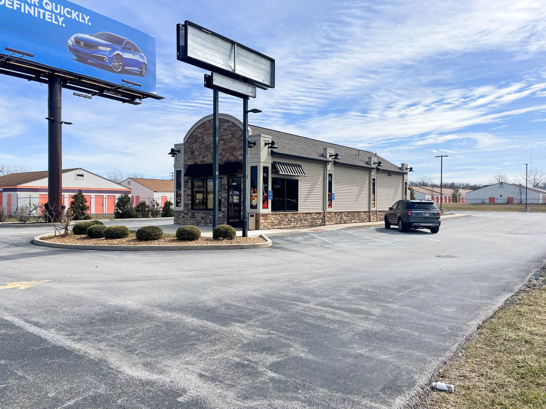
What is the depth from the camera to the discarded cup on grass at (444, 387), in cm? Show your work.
Opposite edges: (431, 384), (454, 389)
Actual size across the view ~ 22.3 cm
Size in the image = sqrt((454 - 431)**2 + (389 - 384)**2) = 24 px
Focal length ~ 370 px
Distance = focal length * actual size / size in the image = 370 * 22.3 / 24 = 343.8 cm
